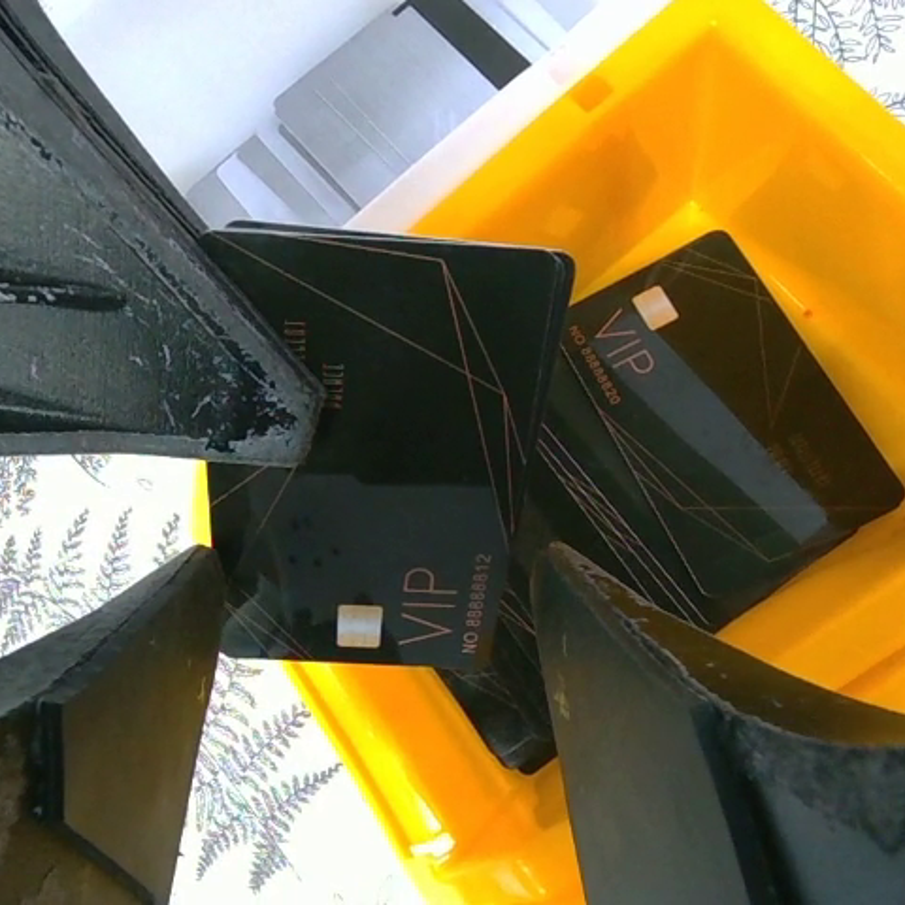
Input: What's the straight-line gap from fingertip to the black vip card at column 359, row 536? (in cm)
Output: About 0.8 centimeters from the black vip card at column 359, row 536.
